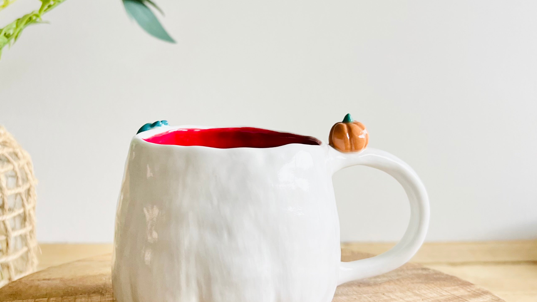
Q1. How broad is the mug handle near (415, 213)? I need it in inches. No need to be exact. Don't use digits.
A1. Two inches

